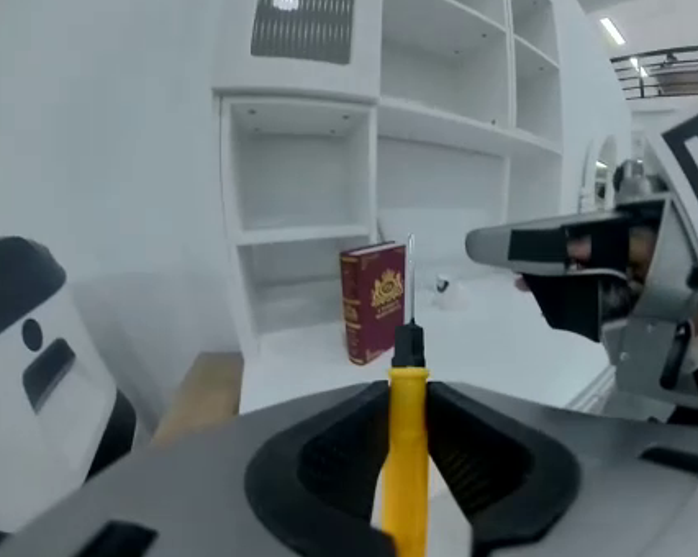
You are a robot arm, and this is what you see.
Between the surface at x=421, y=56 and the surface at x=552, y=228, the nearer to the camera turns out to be the surface at x=552, y=228.
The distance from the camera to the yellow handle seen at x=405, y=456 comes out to 0.101 m.
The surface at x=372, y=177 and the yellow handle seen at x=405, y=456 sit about 0.475 m from each other.
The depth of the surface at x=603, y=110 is 0.825 m.
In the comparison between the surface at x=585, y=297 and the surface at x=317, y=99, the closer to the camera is the surface at x=585, y=297.
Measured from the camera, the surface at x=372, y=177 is 0.477 m away.
